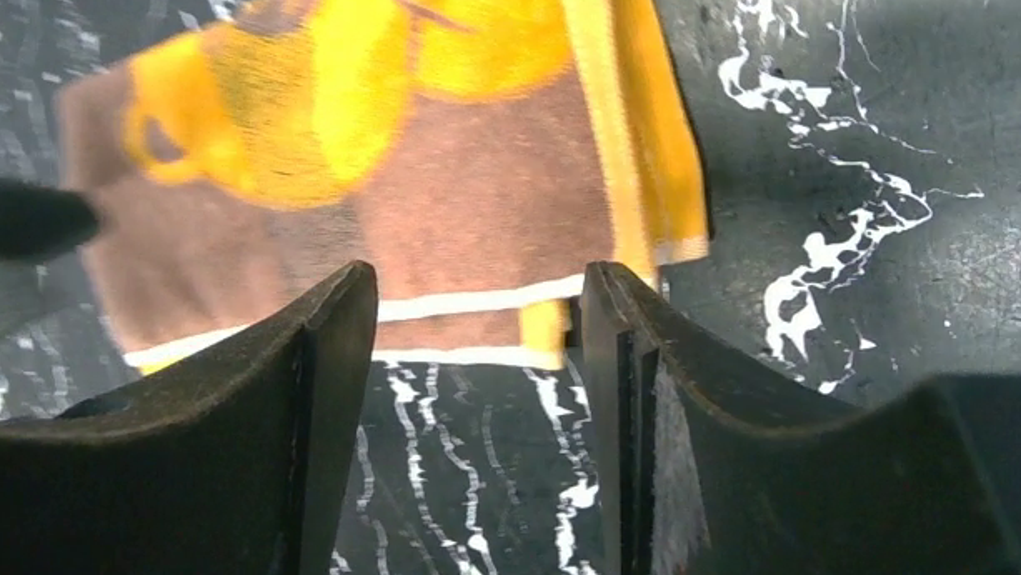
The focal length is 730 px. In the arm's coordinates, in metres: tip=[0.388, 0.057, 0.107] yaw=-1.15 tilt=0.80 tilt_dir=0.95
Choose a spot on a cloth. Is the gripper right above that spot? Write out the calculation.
Cloth: at (420, 119)
Going straight down, the gripper lands at: (603, 202)
Offset right in the picture ≈ -0.063 m
Offset up in the picture ≈ 0.023 m
Picture right, in the arm's axes = (cos(yaw), sin(yaw)) = (cos(-1.15), sin(-1.15)) = (0.408, -0.913)
Picture up, in the arm's axes = (-sin(yaw), cos(yaw)) = (0.913, 0.408)
Move = offset right × picture right + offset up × picture up = -0.063 × (0.408, -0.913) + 0.023 × (0.913, 0.408) = (-0.005, 0.067) m
New position = tip + move = (0.388, 0.057) + (-0.005, 0.067) = (0.383, 0.124) m
Length of the move = √((-0.005)² + 0.067²) = 0.067 m
Lined up (within 0.02 m)? 0.067 ≥ 0.02, so no
